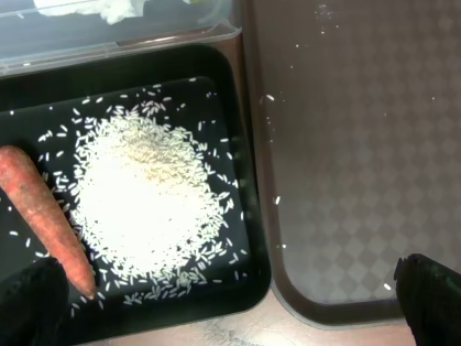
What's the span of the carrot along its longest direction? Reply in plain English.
The actual length of the carrot is close to 12.8 cm.

